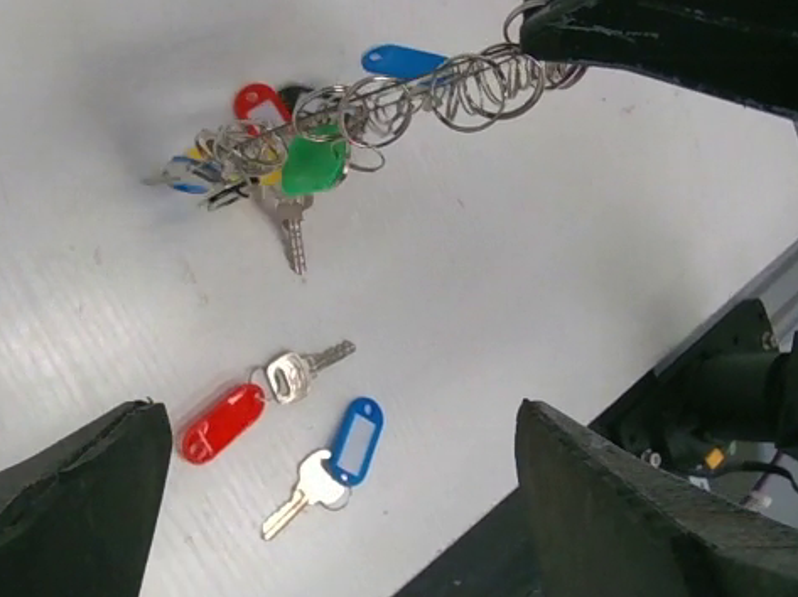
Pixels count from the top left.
Once the image is turned upside down by a half-turn rotation, is the blue tag at <348, 447> on the right or left of the red tag at <223, 422>?
left
From the camera's view, is the claim 'the blue tag at <348, 447> is not left of the red tag at <223, 422>' mistaken?
no
